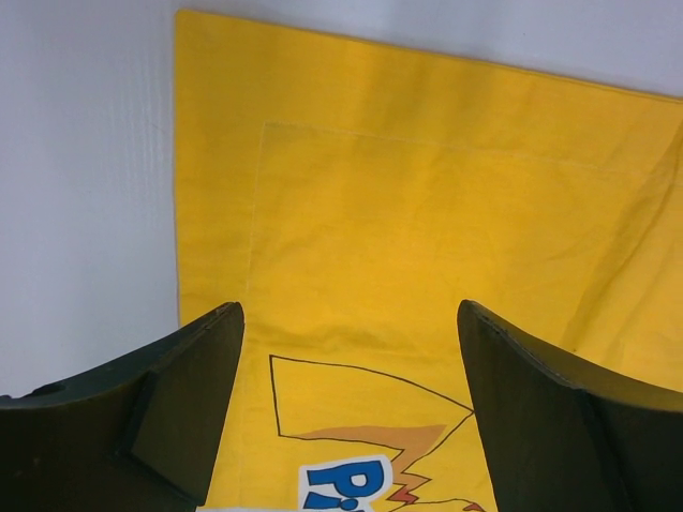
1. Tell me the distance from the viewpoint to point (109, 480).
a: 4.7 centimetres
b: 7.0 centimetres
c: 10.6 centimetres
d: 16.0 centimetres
b: 7.0 centimetres
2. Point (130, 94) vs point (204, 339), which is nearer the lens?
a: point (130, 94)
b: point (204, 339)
b: point (204, 339)
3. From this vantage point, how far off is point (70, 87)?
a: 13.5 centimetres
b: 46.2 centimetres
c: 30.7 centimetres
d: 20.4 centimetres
d: 20.4 centimetres
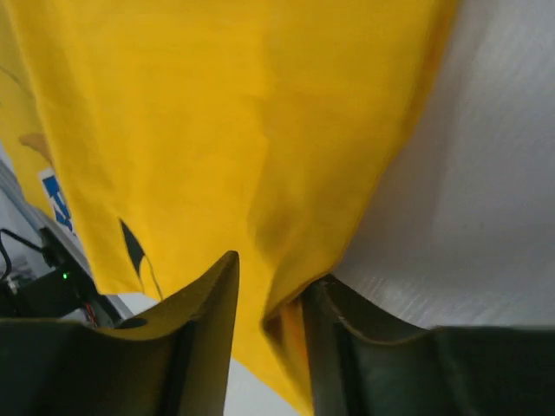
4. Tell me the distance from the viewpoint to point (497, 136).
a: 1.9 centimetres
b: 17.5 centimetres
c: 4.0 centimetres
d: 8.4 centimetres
d: 8.4 centimetres
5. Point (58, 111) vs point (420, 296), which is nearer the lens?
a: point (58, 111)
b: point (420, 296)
b: point (420, 296)
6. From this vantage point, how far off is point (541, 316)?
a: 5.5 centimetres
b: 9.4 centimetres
b: 9.4 centimetres
